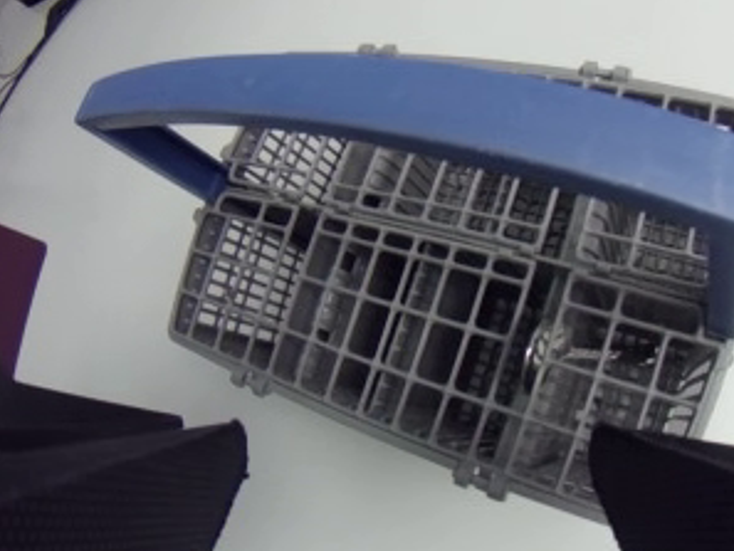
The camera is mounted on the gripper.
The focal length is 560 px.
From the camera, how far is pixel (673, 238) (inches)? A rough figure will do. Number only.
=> 6
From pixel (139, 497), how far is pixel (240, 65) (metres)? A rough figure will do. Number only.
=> 0.09
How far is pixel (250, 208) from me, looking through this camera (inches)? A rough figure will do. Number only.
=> 10
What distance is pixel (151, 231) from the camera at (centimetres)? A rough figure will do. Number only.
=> 46
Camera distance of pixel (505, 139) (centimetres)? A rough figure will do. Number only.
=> 9
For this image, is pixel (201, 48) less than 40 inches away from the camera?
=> yes
